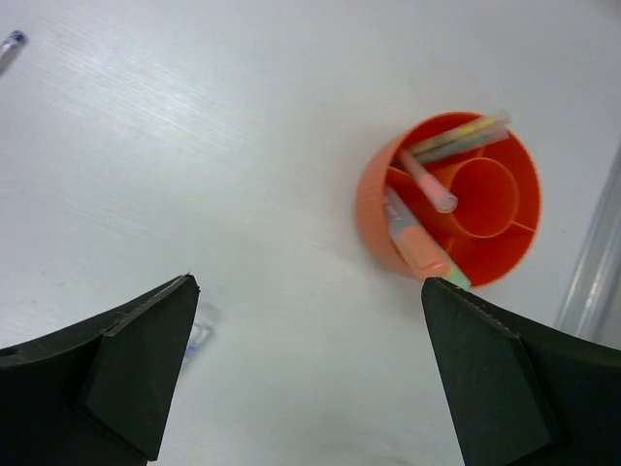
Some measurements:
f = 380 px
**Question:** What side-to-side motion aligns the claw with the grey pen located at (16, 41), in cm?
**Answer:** My estimate is 25.9 centimetres left.

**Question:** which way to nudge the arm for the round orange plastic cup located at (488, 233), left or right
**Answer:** Right!

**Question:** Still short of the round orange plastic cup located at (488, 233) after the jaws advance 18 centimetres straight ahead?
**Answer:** Nope

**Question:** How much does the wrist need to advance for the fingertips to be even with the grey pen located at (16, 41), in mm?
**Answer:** Roughly 261 millimetres ahead of the tips.

